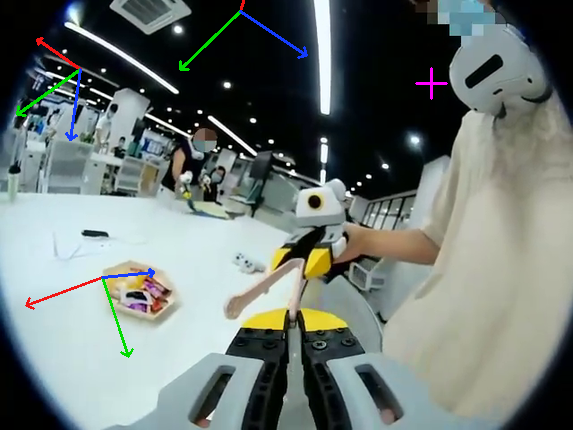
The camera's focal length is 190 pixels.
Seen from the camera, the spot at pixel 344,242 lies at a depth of 0.26 m.
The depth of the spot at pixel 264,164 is 2.17 m.
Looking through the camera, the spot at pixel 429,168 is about 2.35 m away.
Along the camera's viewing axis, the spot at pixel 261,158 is 2.26 m out.
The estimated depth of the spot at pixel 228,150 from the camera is 5.20 m.
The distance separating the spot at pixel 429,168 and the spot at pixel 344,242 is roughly 3.11 m.
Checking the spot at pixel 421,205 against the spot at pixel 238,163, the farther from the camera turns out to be the spot at pixel 238,163.
